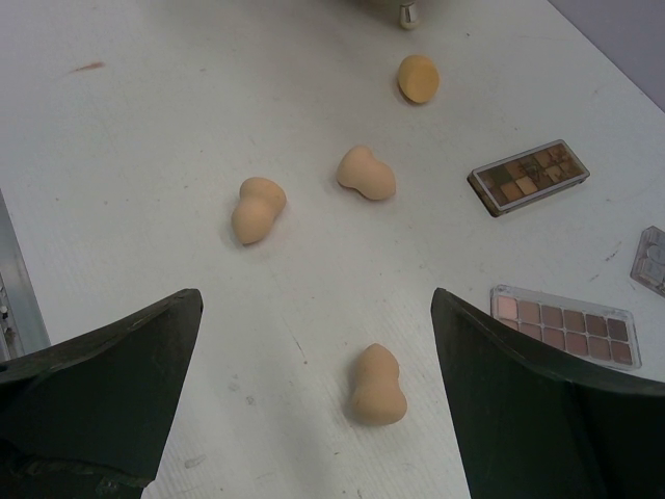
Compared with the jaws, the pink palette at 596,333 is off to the right.
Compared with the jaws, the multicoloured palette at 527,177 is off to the right.
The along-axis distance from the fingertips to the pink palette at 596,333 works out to 0.090 metres.
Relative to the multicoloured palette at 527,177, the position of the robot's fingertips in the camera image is lower.
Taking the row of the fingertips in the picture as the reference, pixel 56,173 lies above it.
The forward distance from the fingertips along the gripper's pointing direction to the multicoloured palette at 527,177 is 0.244 metres.
